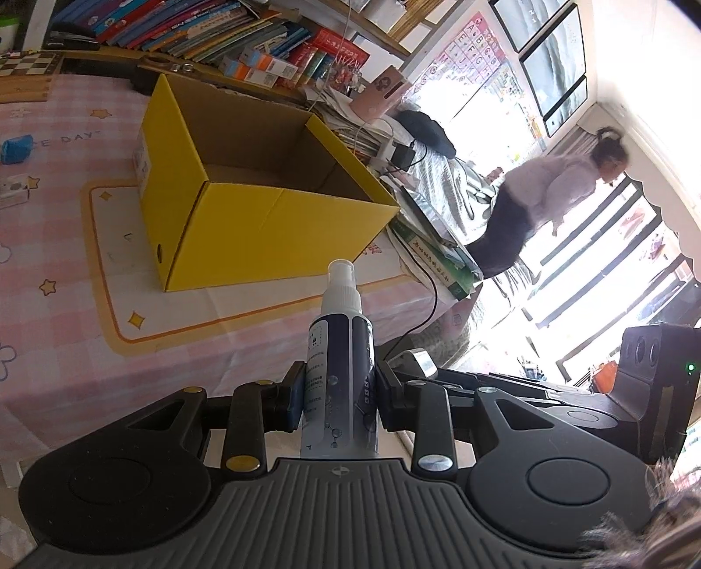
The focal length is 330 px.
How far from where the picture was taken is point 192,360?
0.234 metres

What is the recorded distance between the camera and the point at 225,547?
0.124 ft

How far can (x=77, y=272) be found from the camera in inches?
8.14

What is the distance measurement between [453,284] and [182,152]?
0.512m

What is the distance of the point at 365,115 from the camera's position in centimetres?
74.6

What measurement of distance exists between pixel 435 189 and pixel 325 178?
1.235 meters

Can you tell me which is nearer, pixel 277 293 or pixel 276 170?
pixel 277 293

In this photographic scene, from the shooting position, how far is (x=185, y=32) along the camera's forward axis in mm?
487

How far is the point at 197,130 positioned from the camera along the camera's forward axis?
0.348m

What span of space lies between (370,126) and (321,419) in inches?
31.31

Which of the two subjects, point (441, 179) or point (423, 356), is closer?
point (423, 356)

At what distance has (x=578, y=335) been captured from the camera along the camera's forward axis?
3071 millimetres

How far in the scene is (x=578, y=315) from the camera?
10.103 feet

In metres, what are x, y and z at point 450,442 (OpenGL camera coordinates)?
(0.026, -0.035, -0.067)

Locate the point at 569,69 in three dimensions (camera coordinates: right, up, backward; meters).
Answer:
(1.765, 1.690, -1.580)

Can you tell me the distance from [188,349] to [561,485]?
252 millimetres

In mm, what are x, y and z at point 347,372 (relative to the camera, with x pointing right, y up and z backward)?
(3, -30, -119)

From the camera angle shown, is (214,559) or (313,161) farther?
(313,161)

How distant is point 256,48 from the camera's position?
0.619m

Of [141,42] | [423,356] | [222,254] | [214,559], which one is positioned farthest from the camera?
[141,42]

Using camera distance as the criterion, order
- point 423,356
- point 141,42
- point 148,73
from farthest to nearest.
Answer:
1. point 141,42
2. point 148,73
3. point 423,356

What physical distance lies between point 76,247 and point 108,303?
68 mm

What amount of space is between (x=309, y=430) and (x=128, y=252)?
0.246m
